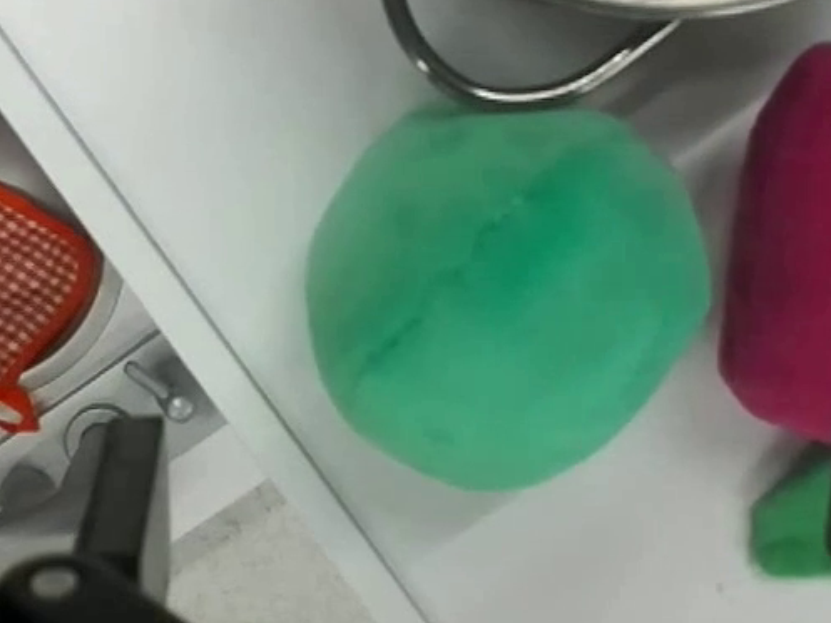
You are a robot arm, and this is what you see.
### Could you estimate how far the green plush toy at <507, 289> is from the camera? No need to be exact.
Approx. 19 cm

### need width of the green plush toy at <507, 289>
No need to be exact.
Approx. 6 cm

